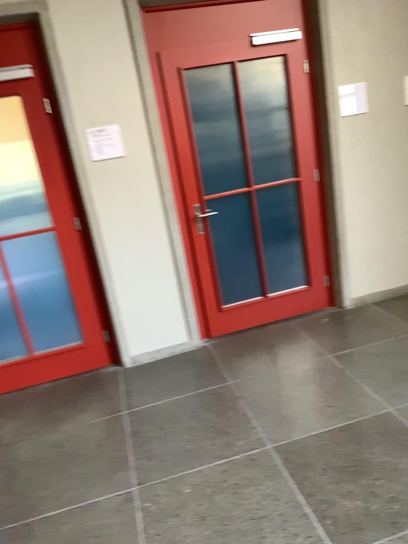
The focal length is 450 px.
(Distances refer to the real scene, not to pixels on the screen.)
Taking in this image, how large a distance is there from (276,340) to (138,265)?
1167 mm

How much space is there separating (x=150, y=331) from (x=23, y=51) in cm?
206

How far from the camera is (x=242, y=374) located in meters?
3.01

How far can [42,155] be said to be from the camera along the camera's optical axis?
3.00m

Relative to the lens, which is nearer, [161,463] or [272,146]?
[161,463]

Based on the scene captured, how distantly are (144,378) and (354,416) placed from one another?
1.44 meters

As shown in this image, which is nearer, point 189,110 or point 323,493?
point 323,493

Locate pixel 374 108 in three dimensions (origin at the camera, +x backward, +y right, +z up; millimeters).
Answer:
(-3438, 1284, 1229)

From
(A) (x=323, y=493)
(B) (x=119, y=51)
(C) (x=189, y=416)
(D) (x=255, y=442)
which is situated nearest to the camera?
(A) (x=323, y=493)

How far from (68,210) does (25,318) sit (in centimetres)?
85

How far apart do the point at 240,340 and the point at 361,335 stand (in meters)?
0.89

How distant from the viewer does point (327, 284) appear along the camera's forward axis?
3.75 metres

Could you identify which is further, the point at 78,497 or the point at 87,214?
the point at 87,214

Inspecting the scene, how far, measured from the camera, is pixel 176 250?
10.8ft

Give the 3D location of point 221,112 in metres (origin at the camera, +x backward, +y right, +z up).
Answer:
(-3.24, 0.12, 1.13)

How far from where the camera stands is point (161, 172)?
3148mm

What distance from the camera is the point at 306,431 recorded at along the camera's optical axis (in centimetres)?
235

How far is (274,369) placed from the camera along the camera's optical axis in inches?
118

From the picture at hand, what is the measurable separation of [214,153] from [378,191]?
1363 millimetres

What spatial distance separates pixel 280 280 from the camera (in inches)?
144

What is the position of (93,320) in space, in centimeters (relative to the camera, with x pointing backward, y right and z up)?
(-335, -82, -37)

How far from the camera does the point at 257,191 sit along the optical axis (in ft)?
11.3

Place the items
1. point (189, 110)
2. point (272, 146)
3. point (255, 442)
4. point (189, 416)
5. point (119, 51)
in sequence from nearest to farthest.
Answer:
point (255, 442), point (189, 416), point (119, 51), point (189, 110), point (272, 146)
